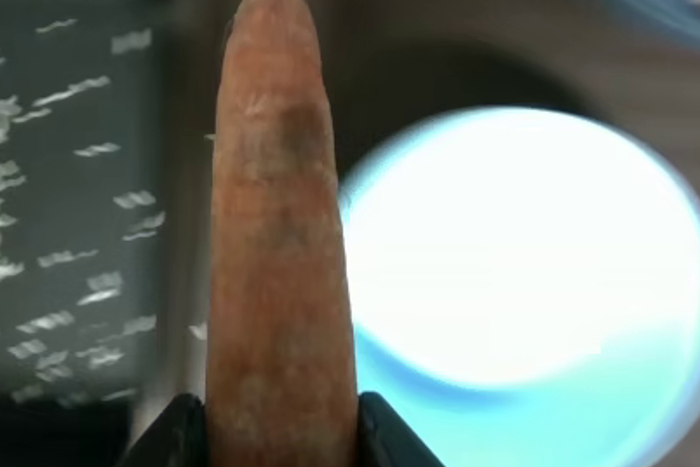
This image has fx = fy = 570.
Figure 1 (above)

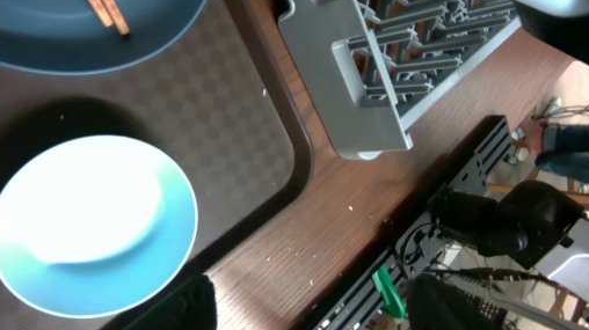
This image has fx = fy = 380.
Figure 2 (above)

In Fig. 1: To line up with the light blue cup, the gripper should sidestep right.
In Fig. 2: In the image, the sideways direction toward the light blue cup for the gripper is left.
